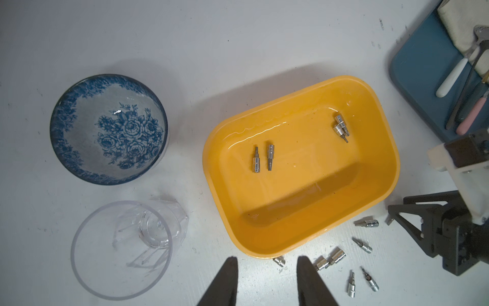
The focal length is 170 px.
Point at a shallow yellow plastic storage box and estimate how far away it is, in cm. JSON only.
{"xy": [330, 177], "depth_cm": 28.7}
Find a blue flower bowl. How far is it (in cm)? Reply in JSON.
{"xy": [109, 125], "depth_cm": 22.4}
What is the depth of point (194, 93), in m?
0.268
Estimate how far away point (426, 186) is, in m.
0.315
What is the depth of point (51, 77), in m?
0.240
